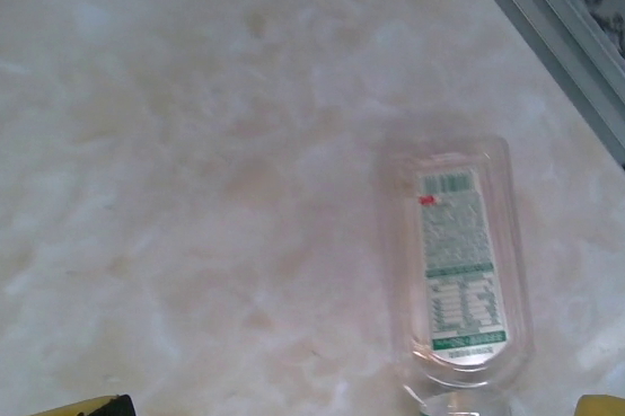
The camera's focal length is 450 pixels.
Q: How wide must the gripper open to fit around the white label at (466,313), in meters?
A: about 0.027 m
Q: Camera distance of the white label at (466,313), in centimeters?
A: about 17.1 cm
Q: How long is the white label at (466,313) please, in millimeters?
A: about 77 mm
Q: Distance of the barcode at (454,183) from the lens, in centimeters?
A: about 17.7 cm
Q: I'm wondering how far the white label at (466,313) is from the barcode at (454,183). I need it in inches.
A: about 2.0 in
